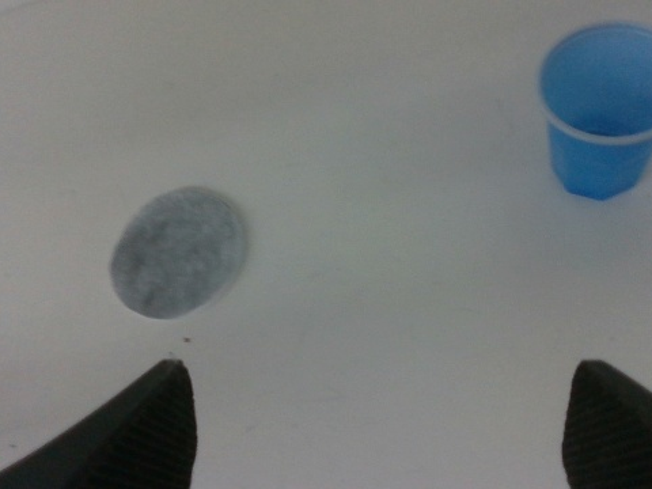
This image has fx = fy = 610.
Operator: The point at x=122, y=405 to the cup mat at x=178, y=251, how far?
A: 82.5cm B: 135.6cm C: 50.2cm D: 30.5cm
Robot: D
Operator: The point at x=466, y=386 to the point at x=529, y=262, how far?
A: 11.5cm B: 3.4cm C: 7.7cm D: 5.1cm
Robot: C
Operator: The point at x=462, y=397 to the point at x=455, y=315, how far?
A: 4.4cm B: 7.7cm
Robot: A
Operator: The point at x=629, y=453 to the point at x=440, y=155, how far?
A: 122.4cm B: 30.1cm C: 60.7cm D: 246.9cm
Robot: B
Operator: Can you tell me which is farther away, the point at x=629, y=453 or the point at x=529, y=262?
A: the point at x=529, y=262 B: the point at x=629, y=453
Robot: A
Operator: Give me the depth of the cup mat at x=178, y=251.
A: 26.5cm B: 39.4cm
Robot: B
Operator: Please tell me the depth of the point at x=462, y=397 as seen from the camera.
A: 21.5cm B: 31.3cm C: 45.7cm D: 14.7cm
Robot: B
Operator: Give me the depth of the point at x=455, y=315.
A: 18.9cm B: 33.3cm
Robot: B
